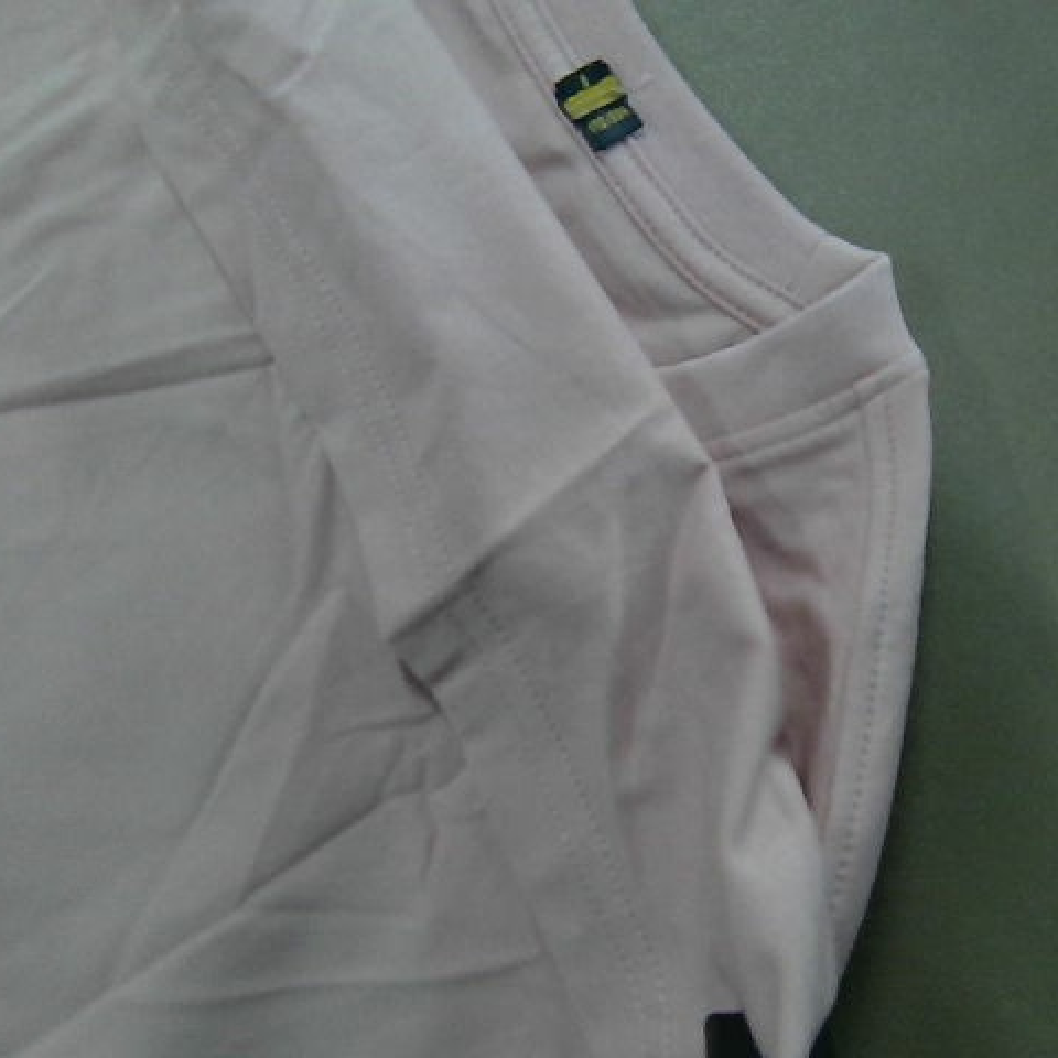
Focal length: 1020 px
Work out how long the small black-and-yellow tag is.

0.016m

For a two-finger grasp, how wide is the small black-and-yellow tag?

0.011m

what is distance of the small black-and-yellow tag to the camera

0.200m

